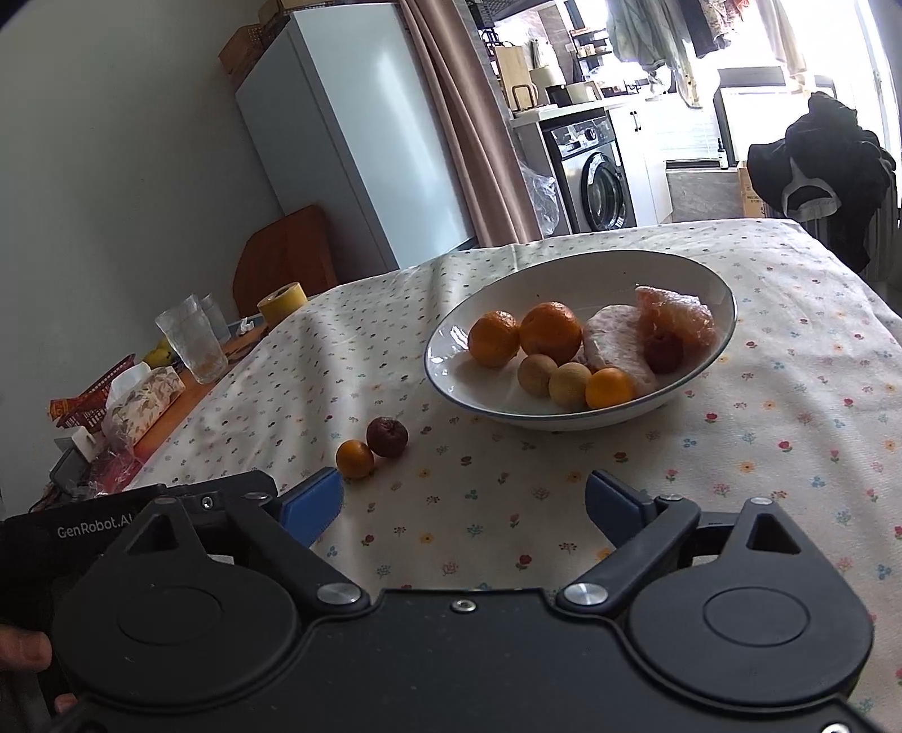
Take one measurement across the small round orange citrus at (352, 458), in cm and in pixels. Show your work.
True size ≈ 2.5 cm
Opposite edges: (342, 443), (366, 477)
Size in the image = √((366 - 342)² + (477 - 443)²) = 42 px
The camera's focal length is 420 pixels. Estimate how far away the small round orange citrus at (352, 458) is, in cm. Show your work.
Depth = focal length × true size / size in the image = 420 × 2.5 / 42 = 25.0 cm
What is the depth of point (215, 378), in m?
0.536
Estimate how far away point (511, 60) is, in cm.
134.5
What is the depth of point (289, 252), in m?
1.156
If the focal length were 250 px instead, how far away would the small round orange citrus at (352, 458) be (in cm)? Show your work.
Depth = focal length × true size / size in the image = 250 × 2.5 / 42 = 14.9 cm
